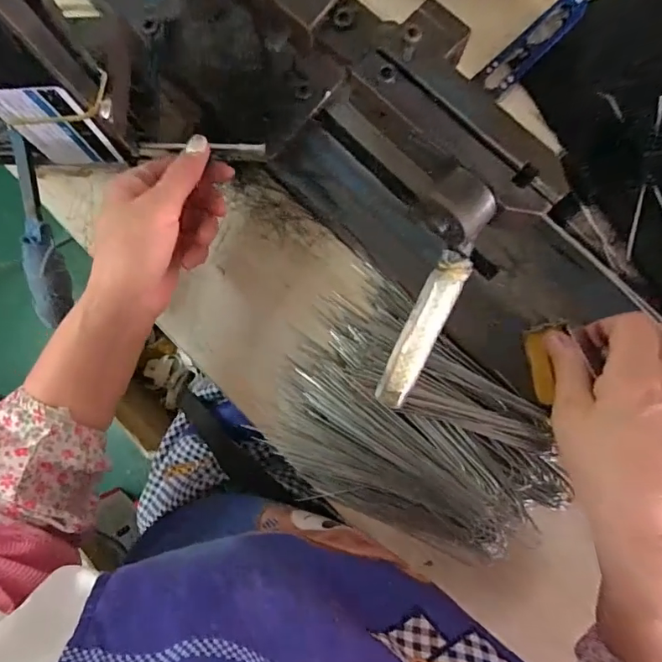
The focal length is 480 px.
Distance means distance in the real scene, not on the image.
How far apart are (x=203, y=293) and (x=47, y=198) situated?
169mm

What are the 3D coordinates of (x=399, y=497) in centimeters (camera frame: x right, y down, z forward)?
(4.9, 12.9, 37.3)

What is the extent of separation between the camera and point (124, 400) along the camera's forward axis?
96.0 centimetres

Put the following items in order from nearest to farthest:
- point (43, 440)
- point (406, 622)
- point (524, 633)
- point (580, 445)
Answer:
1. point (406, 622)
2. point (43, 440)
3. point (580, 445)
4. point (524, 633)

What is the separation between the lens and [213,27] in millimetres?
357

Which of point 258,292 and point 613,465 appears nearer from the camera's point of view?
point 613,465

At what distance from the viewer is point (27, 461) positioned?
0.867 ft

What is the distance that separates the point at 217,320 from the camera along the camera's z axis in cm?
40.7

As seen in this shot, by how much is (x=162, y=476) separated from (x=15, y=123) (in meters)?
0.345

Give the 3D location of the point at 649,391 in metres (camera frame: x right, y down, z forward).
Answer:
(0.167, 0.035, 0.288)

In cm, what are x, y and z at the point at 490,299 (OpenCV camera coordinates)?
(10.8, -2.0, 36.8)

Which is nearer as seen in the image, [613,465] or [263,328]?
[613,465]

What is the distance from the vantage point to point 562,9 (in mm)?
412

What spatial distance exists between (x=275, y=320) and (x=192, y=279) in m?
0.081

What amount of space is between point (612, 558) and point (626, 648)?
49 millimetres

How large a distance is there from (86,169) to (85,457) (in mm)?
262

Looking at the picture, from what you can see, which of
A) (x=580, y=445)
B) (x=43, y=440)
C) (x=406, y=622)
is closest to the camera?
(x=406, y=622)

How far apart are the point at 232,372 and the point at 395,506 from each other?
0.558 feet

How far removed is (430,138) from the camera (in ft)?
0.820

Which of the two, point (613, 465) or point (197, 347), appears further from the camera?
point (197, 347)

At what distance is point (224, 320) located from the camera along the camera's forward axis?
0.406 meters

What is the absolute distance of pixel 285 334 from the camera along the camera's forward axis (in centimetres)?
40.5

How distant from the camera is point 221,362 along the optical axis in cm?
40.5
